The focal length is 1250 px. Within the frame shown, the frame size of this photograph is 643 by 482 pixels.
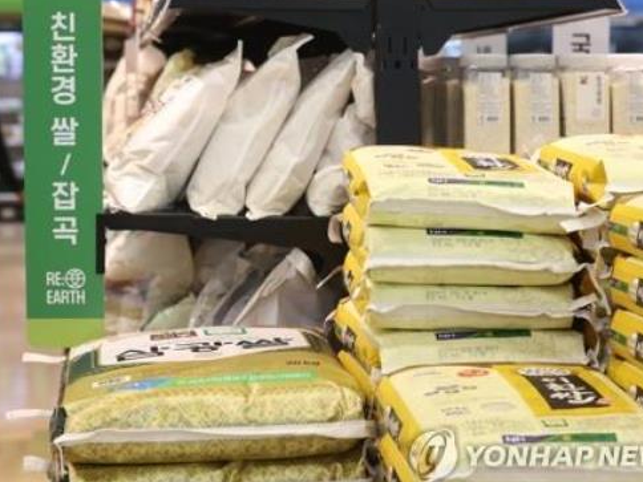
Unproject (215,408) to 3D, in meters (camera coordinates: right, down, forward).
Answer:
(-0.15, 0.23, 1.72)

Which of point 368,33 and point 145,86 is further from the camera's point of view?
point 145,86

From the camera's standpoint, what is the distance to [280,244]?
2452mm

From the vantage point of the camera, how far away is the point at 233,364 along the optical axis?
1.93m

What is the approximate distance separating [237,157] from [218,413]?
2.72 ft

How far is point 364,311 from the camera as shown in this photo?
6.22 feet

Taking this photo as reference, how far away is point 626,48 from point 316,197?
11225mm

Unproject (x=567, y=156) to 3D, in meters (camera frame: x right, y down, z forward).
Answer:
(0.39, -0.13, 1.99)

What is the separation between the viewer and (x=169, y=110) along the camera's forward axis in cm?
246

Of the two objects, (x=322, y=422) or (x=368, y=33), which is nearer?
(x=322, y=422)

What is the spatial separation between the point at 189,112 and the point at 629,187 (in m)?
0.97

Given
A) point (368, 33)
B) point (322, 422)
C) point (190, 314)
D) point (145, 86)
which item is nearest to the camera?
point (322, 422)

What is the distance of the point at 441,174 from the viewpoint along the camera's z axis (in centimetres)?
185

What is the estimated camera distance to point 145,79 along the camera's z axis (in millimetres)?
3926

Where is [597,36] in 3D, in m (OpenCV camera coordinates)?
(0.80, -0.59, 3.64)

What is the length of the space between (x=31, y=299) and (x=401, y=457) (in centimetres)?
111

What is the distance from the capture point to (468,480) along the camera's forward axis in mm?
1479

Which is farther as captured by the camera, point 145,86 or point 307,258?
point 145,86

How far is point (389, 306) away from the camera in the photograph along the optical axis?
1818 mm

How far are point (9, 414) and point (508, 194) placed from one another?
0.85m

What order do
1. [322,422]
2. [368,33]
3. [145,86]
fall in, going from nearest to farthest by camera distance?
[322,422]
[368,33]
[145,86]

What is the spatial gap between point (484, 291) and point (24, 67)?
1.08 meters

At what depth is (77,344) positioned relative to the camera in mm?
2442
